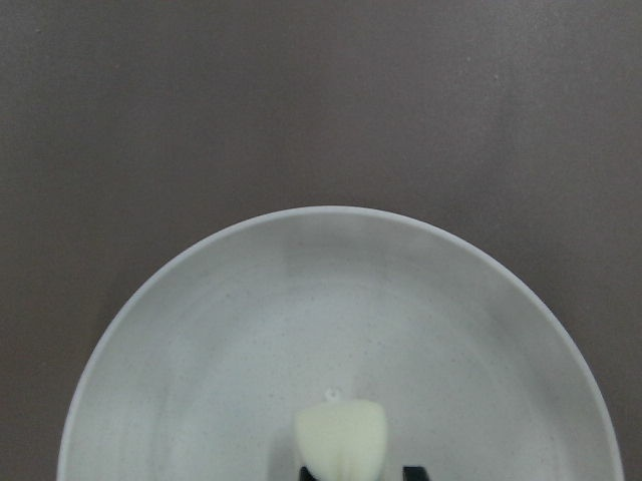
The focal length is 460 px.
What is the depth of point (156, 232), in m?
0.209
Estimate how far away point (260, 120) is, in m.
0.212
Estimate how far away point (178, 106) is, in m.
0.217
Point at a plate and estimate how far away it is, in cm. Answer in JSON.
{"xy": [295, 306], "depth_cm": 19.6}
